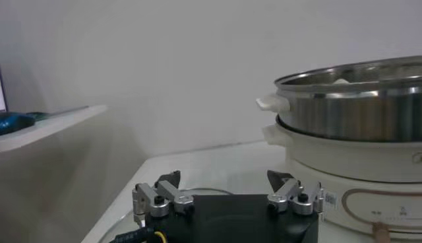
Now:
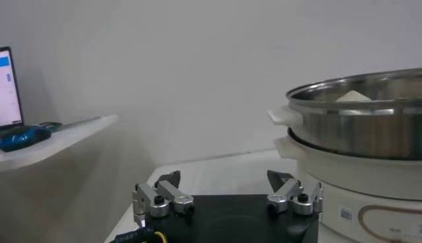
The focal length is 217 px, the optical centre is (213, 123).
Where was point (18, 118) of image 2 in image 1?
[3, 108]
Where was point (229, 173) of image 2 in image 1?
[219, 163]
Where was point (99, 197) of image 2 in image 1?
[89, 188]
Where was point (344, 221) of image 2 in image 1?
[328, 206]
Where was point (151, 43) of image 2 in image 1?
[140, 31]
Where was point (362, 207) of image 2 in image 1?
[346, 191]
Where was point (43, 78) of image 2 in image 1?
[28, 66]
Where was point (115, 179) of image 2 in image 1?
[105, 171]
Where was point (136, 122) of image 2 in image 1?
[126, 112]
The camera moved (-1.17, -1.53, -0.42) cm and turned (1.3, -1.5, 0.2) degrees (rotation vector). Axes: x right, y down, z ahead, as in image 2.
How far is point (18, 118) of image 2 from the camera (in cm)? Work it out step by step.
In image 1: (3, 108)
Lens distortion: small
Without the rotation = (3, 108) rotated by (-1.3, 1.5, -0.2) degrees = (14, 114)
Shift in x = 14 - 18 = -4 px, too small to triangulate
Depth: about 63.2 cm
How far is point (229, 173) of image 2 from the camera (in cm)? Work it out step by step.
In image 1: (219, 163)
Lens distortion: small
Without the rotation = (219, 163) rotated by (-1.3, 1.5, -0.2) degrees = (225, 168)
Shift in y = 168 - 173 = -5 px, too small to triangulate
Depth: about 61.4 cm
